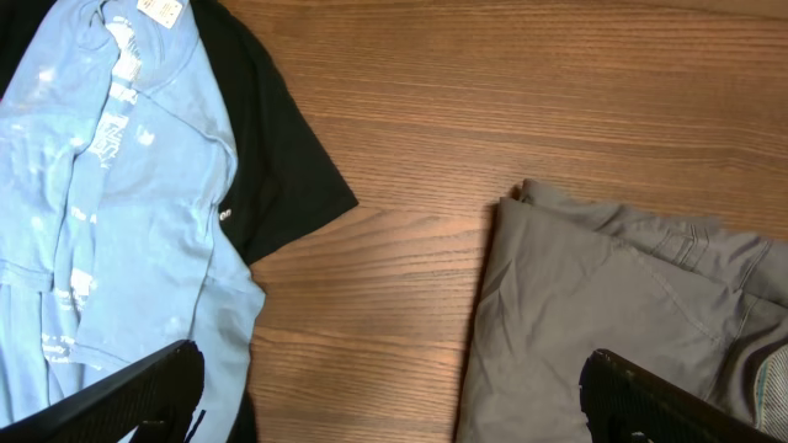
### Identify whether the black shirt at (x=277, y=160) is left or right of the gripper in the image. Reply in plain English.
The black shirt at (x=277, y=160) lies to the gripper's left.

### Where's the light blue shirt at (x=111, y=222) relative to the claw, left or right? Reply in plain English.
From the hand's current position, the light blue shirt at (x=111, y=222) is to the left.

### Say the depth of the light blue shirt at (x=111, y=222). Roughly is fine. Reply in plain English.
Looking through the camera, the light blue shirt at (x=111, y=222) is about 35cm away.

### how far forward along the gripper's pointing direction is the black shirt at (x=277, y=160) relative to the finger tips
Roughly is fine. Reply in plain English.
The approach-axis offset between the TCP and the black shirt at (x=277, y=160) is 31cm.

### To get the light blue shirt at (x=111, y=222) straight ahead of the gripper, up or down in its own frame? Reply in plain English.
In the gripper frame, the vertical direction toward the light blue shirt at (x=111, y=222) is down.

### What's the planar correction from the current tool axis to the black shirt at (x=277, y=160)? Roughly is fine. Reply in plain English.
The sideways and vertical offset from the gripper's axis to the black shirt at (x=277, y=160) is 12cm left and 5cm down.

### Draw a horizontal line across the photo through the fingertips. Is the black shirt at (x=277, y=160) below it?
No.

